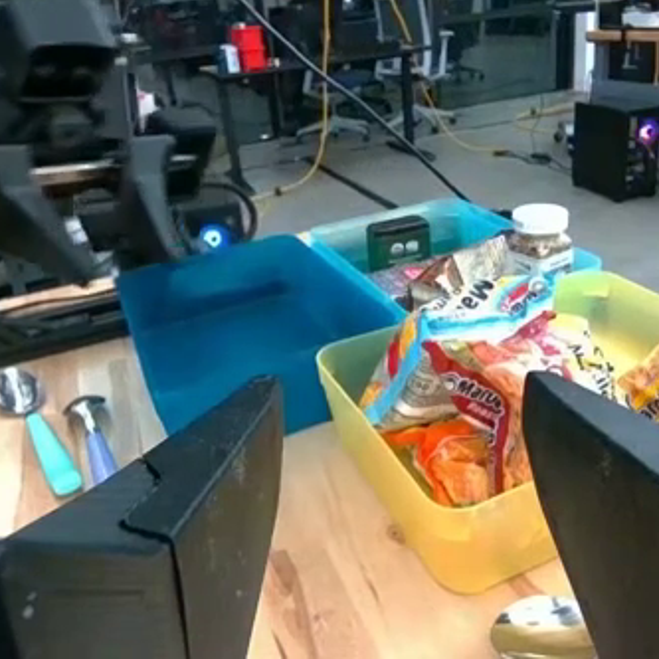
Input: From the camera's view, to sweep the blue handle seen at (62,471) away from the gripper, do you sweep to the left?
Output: Yes
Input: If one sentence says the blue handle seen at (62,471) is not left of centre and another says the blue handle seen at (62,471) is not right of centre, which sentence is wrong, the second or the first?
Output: The first
